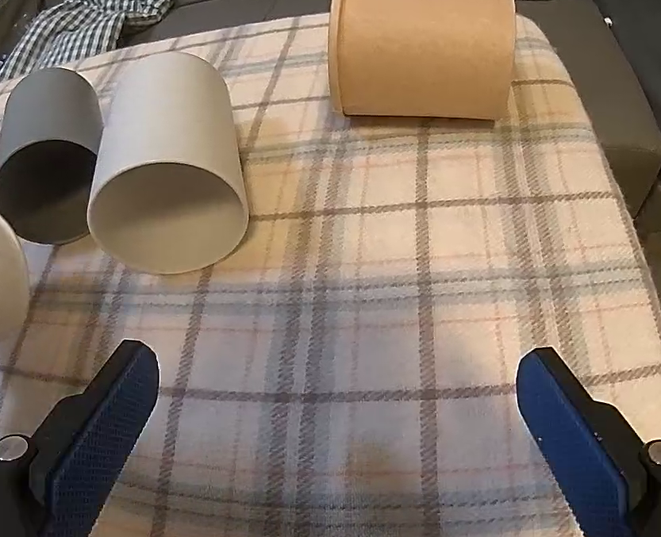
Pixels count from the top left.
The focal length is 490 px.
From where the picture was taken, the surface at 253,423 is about 179 mm away.
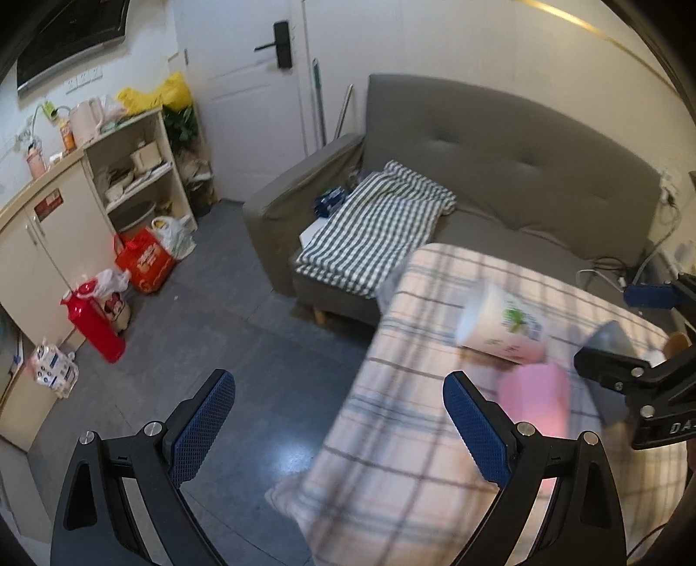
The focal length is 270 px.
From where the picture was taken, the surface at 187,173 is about 1395 mm away.
